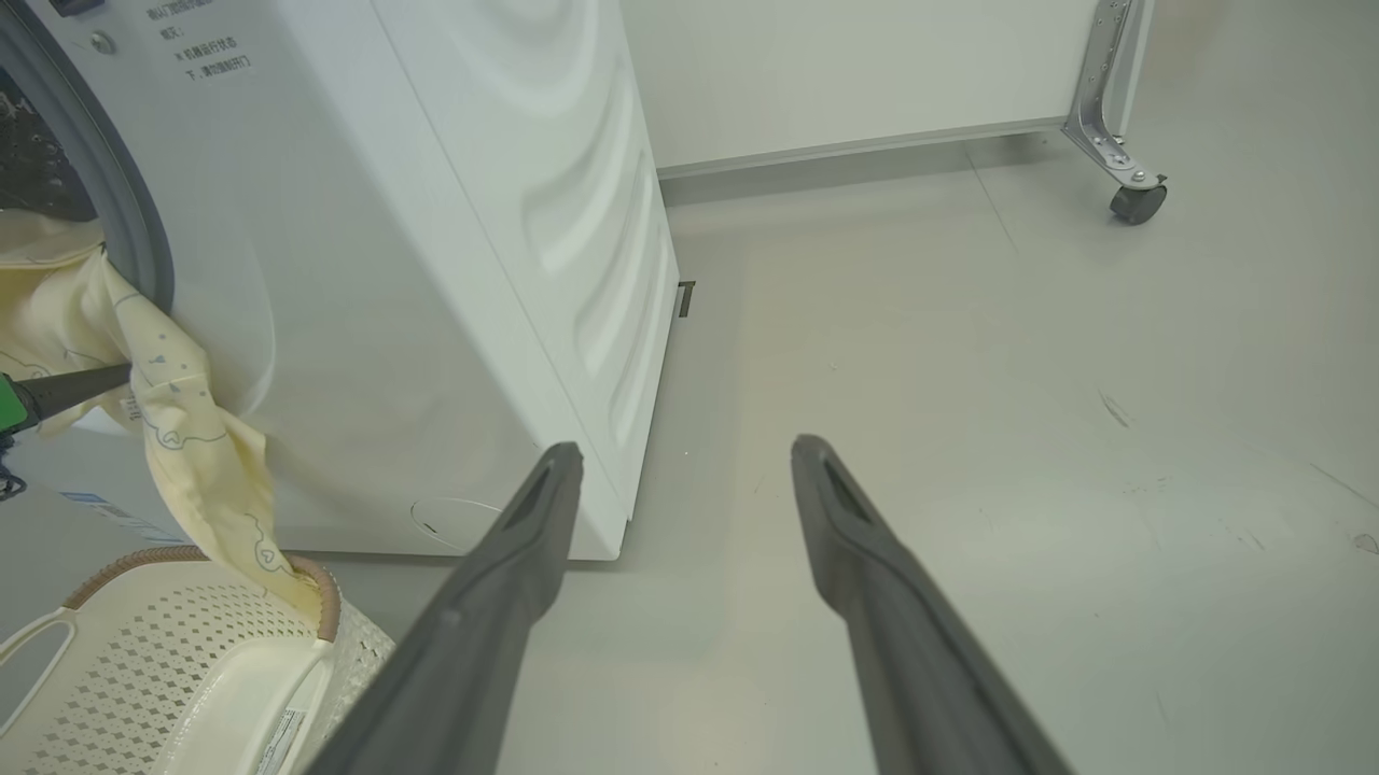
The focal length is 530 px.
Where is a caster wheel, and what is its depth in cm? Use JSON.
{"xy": [1137, 206], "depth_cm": 67.4}
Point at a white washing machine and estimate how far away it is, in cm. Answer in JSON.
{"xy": [366, 168], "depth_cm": 21.4}
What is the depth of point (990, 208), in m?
0.776
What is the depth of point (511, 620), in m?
0.074
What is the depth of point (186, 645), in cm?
47.7
